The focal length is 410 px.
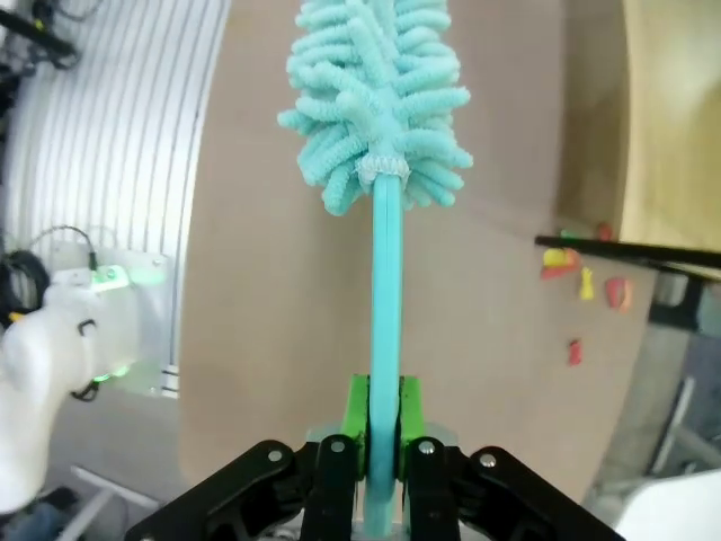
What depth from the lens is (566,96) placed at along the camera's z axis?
383mm

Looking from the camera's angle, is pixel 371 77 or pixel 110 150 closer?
pixel 371 77

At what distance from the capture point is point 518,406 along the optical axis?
437 mm

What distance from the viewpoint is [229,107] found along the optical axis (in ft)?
1.343

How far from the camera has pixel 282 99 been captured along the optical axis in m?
0.400

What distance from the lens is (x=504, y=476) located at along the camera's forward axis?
98 mm

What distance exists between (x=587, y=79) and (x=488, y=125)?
14.2 centimetres

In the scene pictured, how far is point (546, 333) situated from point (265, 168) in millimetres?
356

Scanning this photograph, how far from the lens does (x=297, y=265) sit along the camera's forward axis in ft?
1.418

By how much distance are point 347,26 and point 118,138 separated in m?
0.613

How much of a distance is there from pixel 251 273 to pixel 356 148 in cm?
32.2

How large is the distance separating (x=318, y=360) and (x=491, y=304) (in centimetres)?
19.8

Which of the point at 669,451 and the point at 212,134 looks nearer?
the point at 212,134

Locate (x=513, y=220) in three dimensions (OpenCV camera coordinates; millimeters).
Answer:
(172, -66, 413)

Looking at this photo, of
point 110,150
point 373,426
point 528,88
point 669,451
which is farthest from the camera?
point 669,451

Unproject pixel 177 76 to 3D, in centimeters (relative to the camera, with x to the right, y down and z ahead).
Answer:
(-27.9, -33.1, 56.3)

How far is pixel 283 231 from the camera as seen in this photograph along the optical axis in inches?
16.84

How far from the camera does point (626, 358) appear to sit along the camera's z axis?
413 mm

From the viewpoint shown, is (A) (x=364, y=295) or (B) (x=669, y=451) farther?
(B) (x=669, y=451)

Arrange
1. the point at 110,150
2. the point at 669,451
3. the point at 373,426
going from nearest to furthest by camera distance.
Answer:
the point at 373,426 < the point at 110,150 < the point at 669,451

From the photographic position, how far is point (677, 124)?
0.751 feet

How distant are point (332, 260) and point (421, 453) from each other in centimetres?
32.5

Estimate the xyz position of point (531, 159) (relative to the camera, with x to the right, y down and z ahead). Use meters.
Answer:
(0.193, -0.132, 0.401)
